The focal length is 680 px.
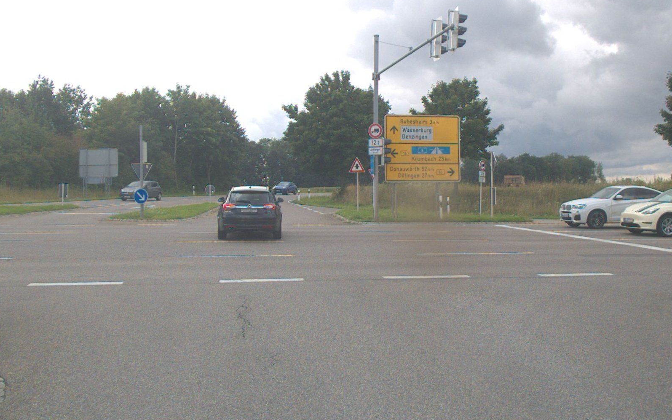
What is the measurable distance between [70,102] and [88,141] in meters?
13.6

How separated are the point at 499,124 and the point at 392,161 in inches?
810

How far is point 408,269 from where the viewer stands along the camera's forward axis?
13.0 m

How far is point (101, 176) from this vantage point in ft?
186

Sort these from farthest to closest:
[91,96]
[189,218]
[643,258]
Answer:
[91,96], [189,218], [643,258]

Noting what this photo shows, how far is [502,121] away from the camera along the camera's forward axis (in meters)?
47.7

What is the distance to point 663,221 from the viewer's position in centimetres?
2224

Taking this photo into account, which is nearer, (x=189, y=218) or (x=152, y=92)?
(x=189, y=218)

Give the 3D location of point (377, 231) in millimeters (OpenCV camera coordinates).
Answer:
(1378, 669, 22474)

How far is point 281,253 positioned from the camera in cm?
1552

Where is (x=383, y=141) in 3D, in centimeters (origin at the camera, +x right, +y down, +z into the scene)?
(199, -274, 2852)

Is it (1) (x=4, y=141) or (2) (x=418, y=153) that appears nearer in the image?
(2) (x=418, y=153)

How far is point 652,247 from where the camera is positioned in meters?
17.5

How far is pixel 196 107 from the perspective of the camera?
78942mm

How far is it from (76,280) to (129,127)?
181 ft

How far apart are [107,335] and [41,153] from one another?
52689 millimetres

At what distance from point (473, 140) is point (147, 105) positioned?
45.8 metres

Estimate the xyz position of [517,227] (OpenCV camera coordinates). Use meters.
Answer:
(6.70, 0.60, 24.99)

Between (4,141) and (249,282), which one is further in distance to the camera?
(4,141)

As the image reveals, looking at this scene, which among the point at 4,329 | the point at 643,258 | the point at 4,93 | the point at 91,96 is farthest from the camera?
the point at 91,96

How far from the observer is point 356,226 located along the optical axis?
2506 centimetres

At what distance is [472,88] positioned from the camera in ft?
151

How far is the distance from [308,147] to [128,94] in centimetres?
3124
